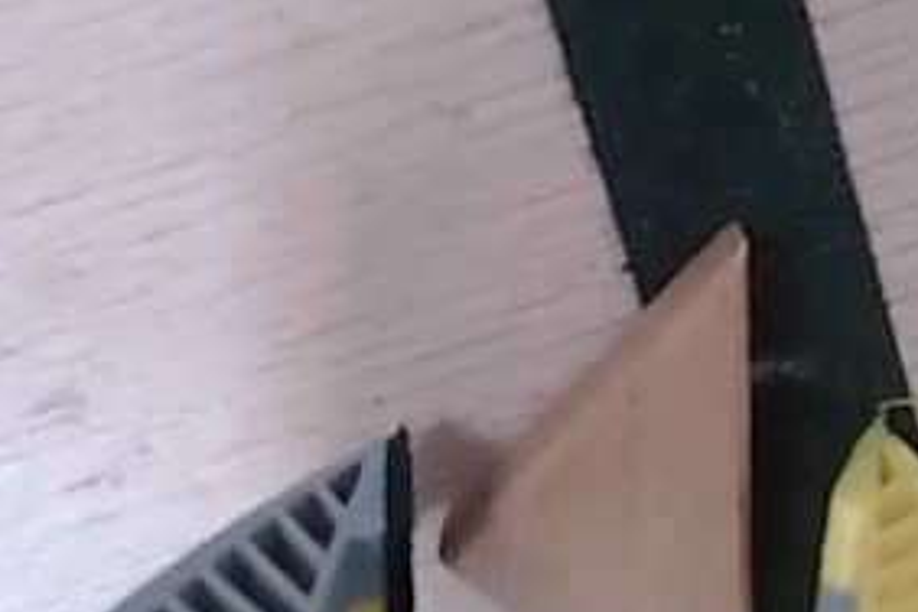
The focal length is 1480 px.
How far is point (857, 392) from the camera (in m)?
0.12
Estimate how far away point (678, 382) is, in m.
0.11
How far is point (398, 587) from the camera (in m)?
0.11
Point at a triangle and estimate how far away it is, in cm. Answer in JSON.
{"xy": [623, 542], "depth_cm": 11.2}
